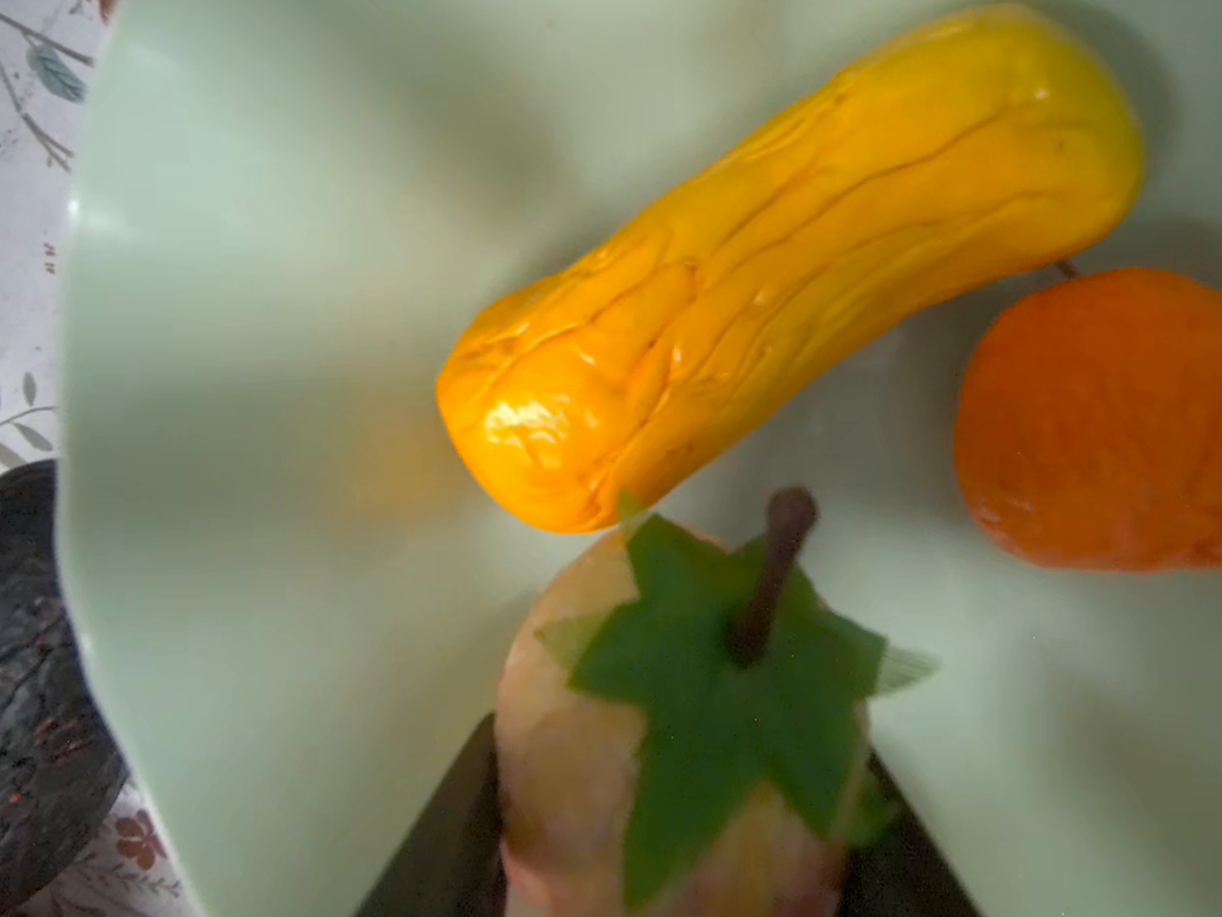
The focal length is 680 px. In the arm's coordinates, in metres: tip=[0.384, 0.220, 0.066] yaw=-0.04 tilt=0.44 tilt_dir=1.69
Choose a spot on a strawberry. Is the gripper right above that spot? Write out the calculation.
Strawberry: at (564, 719)
Going straight down, the gripper lands at: (665, 754)
Error right in the image ≈ -0.009 m
Error up in the image ≈ 0.017 m
Image right, in the arm's axes = (cos(yaw), sin(yaw)) = (cos(-0.04), sin(-0.04)) = (0.999, -0.040)
Image up, in the arm's axes = (-sin(yaw), cos(yaw)) = (0.040, 0.999)
Move = error right * image right + error up * image up = -0.009 * (0.999, -0.040) + 0.017 * (0.040, 0.999) = (-0.008, 0.017) m
Target = tip + move = (0.384, 0.220) + (-0.008, 0.017) = (0.376, 0.237) m
Length of the move = sqrt((-0.008)^2 + 0.017^2) = 0.019 m
Lined up (within 0.02 m)? 0.019 < 0.02, so yes
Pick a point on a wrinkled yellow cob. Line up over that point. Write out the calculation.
Wrinkled yellow cob: at (787, 268)
Going straight down, the gripper lands at: (665, 754)
Error right in the image ≈ 0.017 m
Error up in the image ≈ 0.064 m
Image right, in the arm's axes = (cos(yaw), sin(yaw)) = (cos(-0.04), sin(-0.04)) = (0.999, -0.040)
Image up, in the arm's axes = (-sin(yaw), cos(yaw)) = (0.040, 0.999)
Move = error right * image right + error up * image up = 0.017 * (0.999, -0.040) + 0.064 * (0.040, 0.999) = (0.020, 0.063) m
Target = tip + move = (0.384, 0.220) + (0.020, 0.063) = (0.404, 0.283) m
Length of the move = sqrt(0.020^2 + 0.063^2) = 0.066 m
Lined up before moving (within 0.02 m)? 0.066 >= 0.02, so no
